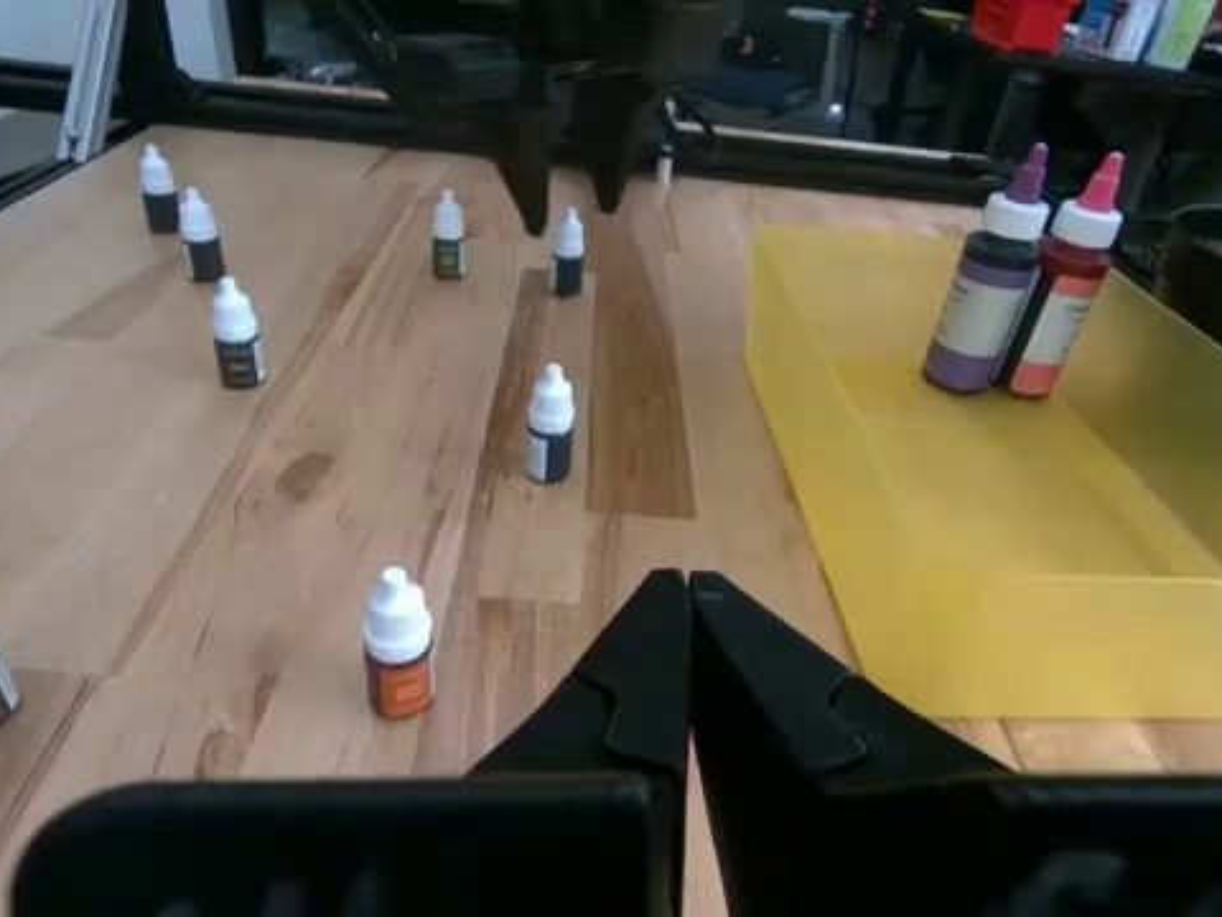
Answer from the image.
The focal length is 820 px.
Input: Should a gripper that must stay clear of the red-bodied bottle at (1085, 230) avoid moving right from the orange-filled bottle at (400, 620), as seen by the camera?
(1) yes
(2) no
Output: 1
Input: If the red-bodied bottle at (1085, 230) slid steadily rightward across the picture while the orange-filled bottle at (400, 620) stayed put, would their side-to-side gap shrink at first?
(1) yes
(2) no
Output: 2
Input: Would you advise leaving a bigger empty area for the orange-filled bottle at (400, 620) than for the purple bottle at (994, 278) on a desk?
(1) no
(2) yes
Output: 1
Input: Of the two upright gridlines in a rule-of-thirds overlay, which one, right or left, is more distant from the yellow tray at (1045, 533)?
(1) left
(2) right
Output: 1
